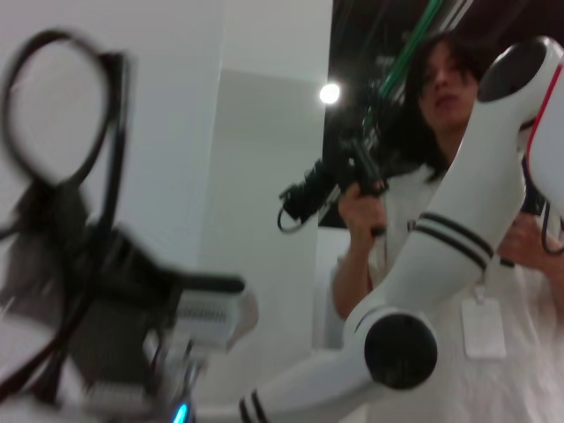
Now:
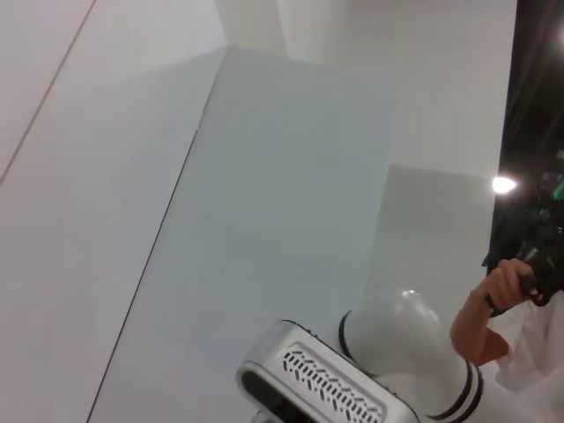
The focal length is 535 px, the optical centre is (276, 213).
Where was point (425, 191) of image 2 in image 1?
[260, 97]
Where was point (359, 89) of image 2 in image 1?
out of view
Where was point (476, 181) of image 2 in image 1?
[307, 86]
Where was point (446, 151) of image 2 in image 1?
[278, 54]
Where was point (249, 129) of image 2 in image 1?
[51, 21]
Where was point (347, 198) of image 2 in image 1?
[178, 102]
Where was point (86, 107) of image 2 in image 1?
out of view
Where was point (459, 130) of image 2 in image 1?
[289, 33]
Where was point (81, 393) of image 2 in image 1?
out of view
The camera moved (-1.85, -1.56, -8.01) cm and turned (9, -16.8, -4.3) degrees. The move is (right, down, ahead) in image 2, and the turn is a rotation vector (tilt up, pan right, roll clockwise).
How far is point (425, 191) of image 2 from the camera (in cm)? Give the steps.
Same point in image 1: (260, 97)
Lens distortion: small
Without the rotation = (260, 97) rotated by (-9, 16.8, 4.3) degrees = (425, 186)
Shift in y = 186 - 191 = -5 px, too small to triangulate
Depth by eye ≈ 213.3 cm
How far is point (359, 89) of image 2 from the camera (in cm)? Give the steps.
Same point in image 1: out of view, so can't triangulate
Depth by eye ≈ 114.0 cm
